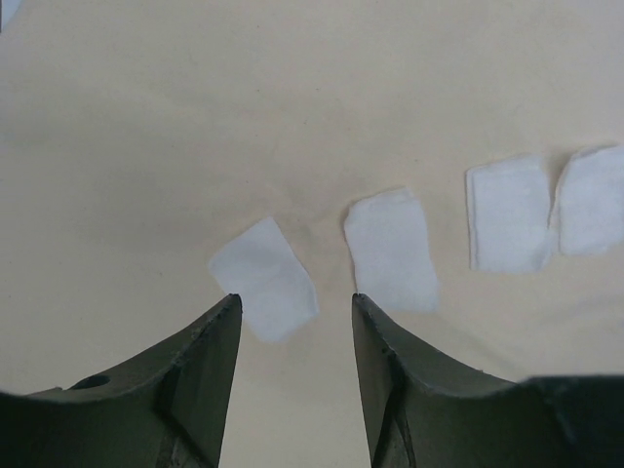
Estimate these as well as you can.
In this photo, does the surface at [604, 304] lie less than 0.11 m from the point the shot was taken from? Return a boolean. false
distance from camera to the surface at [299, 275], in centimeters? 22.6 cm
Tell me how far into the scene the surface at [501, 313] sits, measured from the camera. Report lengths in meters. 0.254 m
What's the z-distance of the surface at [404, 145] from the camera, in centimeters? 22.2 cm
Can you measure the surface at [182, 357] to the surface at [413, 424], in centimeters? 5.2 cm
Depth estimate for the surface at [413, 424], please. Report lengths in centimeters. 6.3 cm
